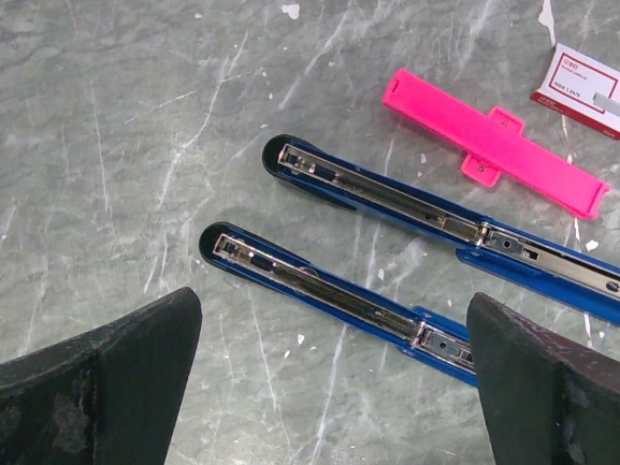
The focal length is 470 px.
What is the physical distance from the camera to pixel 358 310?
278mm

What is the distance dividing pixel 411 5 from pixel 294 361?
0.831 feet

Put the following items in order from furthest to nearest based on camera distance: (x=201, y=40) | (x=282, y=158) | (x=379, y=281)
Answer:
(x=201, y=40) > (x=379, y=281) > (x=282, y=158)

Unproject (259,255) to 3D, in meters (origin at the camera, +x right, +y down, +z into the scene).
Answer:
(-0.030, 0.014, 0.284)

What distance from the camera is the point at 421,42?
0.31m

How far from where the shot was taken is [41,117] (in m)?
0.32

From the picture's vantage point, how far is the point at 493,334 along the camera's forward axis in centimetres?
11.7

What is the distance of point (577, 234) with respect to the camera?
11.71 inches

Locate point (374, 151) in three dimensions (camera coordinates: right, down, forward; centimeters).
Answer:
(4.4, -5.4, 31.0)

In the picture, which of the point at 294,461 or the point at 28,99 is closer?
the point at 294,461

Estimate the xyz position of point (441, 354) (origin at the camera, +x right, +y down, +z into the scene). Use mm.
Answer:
(79, 74, 271)

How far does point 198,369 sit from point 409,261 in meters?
0.15

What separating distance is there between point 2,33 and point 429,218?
1.014 ft

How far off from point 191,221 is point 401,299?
0.15 m

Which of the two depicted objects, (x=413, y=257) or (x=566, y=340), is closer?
(x=566, y=340)

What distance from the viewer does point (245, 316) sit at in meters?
0.30

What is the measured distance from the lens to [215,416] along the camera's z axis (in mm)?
301

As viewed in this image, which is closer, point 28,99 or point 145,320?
point 145,320

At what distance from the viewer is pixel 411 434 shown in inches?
11.53

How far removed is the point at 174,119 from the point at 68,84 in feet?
0.25

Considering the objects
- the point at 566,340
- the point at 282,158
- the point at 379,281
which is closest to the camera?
the point at 566,340

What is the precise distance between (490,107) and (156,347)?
274 millimetres

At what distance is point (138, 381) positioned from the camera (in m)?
0.11
